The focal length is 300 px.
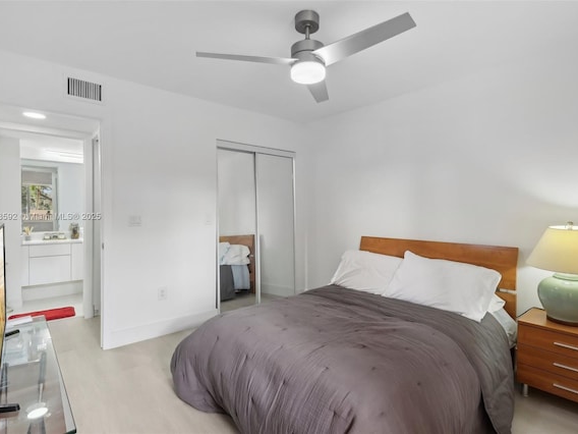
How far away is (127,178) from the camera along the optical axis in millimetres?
2955

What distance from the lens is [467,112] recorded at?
2.79 m

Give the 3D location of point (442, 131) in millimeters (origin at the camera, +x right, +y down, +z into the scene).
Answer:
(1526, -844, 2973)

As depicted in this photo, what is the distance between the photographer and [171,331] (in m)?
3.22

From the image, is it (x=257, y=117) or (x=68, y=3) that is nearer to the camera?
(x=68, y=3)

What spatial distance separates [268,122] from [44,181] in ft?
13.3

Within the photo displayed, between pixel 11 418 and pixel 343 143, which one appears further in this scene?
pixel 343 143

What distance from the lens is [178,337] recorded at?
123 inches

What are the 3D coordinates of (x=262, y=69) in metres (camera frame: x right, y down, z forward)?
(-0.24, -1.30, 2.69)

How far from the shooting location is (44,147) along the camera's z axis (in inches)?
180

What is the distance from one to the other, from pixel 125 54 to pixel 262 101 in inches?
55.7

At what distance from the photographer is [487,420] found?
1605mm

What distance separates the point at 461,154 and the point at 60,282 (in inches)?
226

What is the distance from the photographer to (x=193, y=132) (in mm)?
3363

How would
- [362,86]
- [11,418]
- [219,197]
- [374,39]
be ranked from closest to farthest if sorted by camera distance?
[11,418] → [374,39] → [362,86] → [219,197]

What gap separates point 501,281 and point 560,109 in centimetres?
143

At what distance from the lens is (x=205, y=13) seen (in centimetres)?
193

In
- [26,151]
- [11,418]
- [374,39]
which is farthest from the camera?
[26,151]

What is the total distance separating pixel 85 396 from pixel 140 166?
1959 mm

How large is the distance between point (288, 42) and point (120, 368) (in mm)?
2892

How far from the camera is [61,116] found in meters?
2.69

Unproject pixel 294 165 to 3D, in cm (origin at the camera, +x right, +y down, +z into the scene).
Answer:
(8, -73, 428)

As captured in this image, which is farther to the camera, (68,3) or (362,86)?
(362,86)
